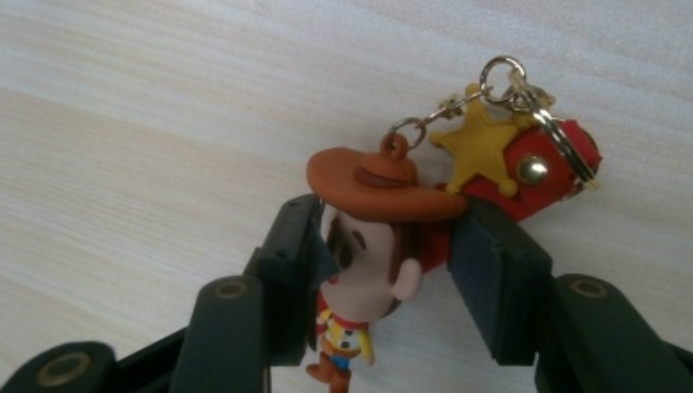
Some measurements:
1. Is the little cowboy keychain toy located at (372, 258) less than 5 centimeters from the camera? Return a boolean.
False
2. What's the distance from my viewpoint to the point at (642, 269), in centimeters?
10.3 centimeters.
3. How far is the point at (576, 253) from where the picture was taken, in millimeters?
107 millimeters.
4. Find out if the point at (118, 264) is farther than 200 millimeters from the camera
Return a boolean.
False
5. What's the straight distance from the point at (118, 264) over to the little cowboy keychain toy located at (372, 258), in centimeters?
12.0 centimeters.
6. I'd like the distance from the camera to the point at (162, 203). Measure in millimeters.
144 millimeters.
